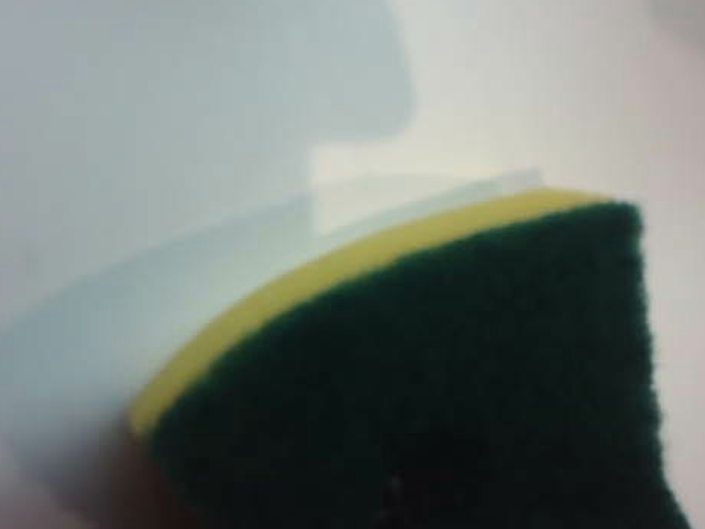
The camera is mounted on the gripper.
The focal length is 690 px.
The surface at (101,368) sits four inches from the camera.
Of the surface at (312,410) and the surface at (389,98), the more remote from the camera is the surface at (389,98).
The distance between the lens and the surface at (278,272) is four inches.
